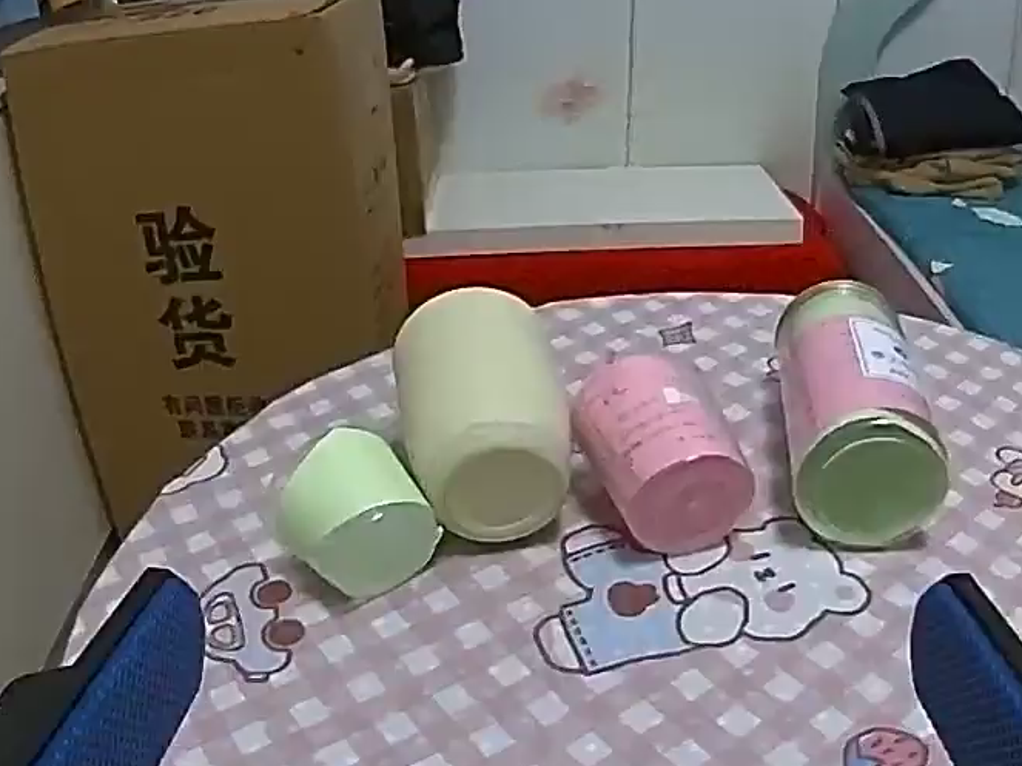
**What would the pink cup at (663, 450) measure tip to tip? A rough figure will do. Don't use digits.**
Four inches.

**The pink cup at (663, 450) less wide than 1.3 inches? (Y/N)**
N.

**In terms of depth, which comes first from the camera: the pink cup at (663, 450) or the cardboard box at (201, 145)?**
The pink cup.

